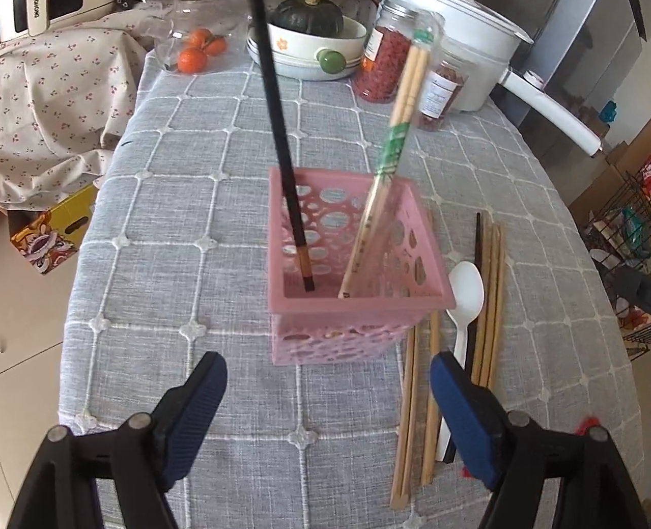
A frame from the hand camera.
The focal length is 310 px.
camera-to-spot at pixel x=221, y=357 distance ... 10.4 cm
lens-to-spot at pixel x=560, y=115 distance ... 34.8 cm
est. distance the spot at pixel x=135, y=367 to the spot at pixel x=556, y=374 ... 34.9 cm
larger camera distance the spot at pixel x=556, y=374 or the spot at pixel x=416, y=441 ... the spot at pixel x=556, y=374
distance the spot at pixel x=221, y=357 to the spot at pixel x=416, y=441 ... 15.0 cm
the spot at pixel x=573, y=256 camera depth ... 31.6 cm
the spot at pixel x=135, y=367 distance from lens ... 16.8 cm
the spot at pixel x=226, y=141 distance from lens ... 28.2 cm
